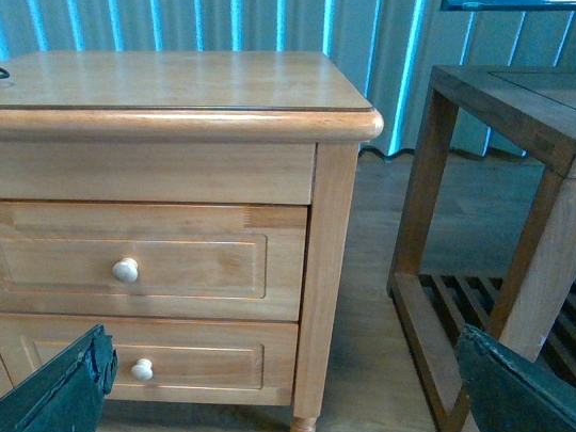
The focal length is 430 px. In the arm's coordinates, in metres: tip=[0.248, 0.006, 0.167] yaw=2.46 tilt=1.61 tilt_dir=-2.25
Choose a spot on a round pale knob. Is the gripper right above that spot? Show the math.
Round pale knob: pixel (126, 267)
Going straight down, the gripper lands: below the image
Error right in the image ≈ -0.130 m
Error up in the image ≈ 0.291 m
Image right, in the arm's axes = (cos(yaw), sin(yaw)) = (cos(2.46), sin(2.46)) = (-0.777, 0.630)
Image up, in the arm's axes = (-sin(yaw), cos(yaw)) = (-0.630, -0.777)
Move = error right · image right + error up · image up = -0.130 · (-0.777, 0.630) + 0.291 · (-0.630, -0.777) = (-0.082, -0.308) m
New position = tip + move = (0.248, 0.006) + (-0.082, -0.308) = (0.166, -0.302) m
Length of the move = √((-0.082)² + (-0.308)²) = 0.319 m
Lined up (within 0.02 m)? 0.319 ≥ 0.02, so no
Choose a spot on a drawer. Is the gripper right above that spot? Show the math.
Drawer: pixel (211, 261)
Going straight down, the gripper lands: below the image
Error right in the image ≈ -0.044 m
Error up in the image ≈ 0.303 m
Image right, in the arm's axes = (cos(yaw), sin(yaw)) = (cos(2.46), sin(2.46)) = (-0.777, 0.630)
Image up, in the arm's axes = (-sin(yaw), cos(yaw)) = (-0.630, -0.777)
Move = error right · image right + error up · image up = -0.044 · (-0.777, 0.630) + 0.303 · (-0.630, -0.777) = (-0.157, -0.263) m
New position = tip + move = (0.248, 0.006) + (-0.157, -0.263) = (0.091, -0.257) m
Length of the move = √((-0.157)² + (-0.263)²) = 0.306 m
Lined up (within 0.02 m)? 0.306 ≥ 0.02, so no
